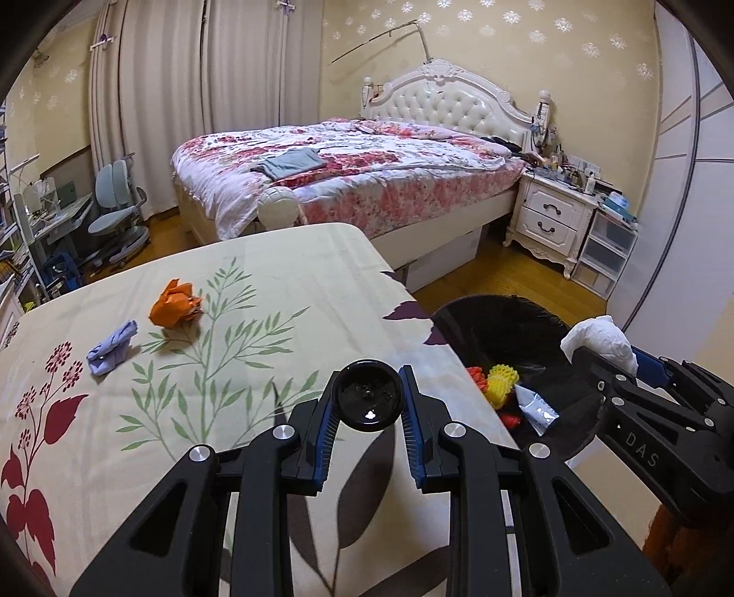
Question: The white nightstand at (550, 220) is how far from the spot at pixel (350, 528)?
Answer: about 186 cm

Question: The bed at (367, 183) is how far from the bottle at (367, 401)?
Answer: about 73 cm

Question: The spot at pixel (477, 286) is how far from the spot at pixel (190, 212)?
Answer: about 182 cm

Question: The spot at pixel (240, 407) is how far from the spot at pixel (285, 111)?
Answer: about 322 cm

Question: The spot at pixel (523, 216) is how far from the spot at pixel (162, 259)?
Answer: about 187 cm

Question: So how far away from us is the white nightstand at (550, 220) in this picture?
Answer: about 143 cm

